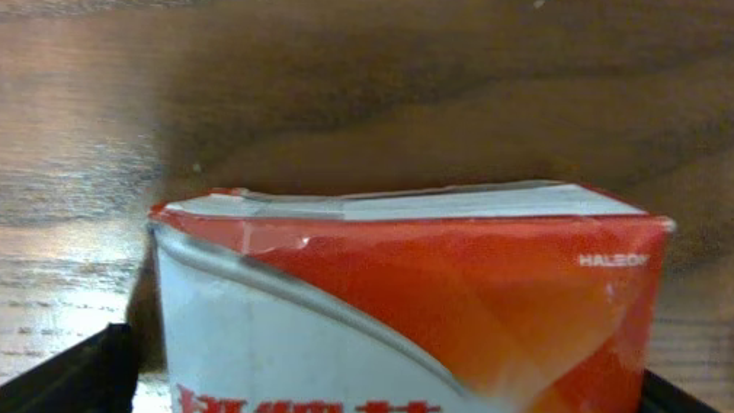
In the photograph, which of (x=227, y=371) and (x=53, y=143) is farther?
(x=53, y=143)

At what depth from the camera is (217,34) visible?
0.085 m

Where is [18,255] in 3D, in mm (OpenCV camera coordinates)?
(-71, 10, 92)

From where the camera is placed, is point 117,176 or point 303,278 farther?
point 117,176

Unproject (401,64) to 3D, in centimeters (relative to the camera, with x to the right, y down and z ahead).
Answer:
(0.7, -2.7, 8.9)

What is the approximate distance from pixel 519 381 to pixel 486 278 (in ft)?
0.053

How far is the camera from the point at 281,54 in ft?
0.286

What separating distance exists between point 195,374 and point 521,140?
7.2cm

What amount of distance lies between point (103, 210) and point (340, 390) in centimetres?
6.0

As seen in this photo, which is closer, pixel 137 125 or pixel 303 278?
pixel 303 278

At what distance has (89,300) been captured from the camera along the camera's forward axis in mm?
96

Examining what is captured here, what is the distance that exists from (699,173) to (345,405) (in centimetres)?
8.6

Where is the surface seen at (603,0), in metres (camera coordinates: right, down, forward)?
(0.045, -0.039, 0.090)

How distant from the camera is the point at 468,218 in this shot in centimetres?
6.8

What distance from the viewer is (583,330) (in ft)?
0.221

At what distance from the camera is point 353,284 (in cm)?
6.4

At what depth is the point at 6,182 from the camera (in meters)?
0.088

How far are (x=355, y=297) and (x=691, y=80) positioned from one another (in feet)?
0.266

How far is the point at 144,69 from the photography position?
0.086 m

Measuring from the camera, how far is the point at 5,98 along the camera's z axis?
0.084m

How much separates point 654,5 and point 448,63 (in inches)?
1.61
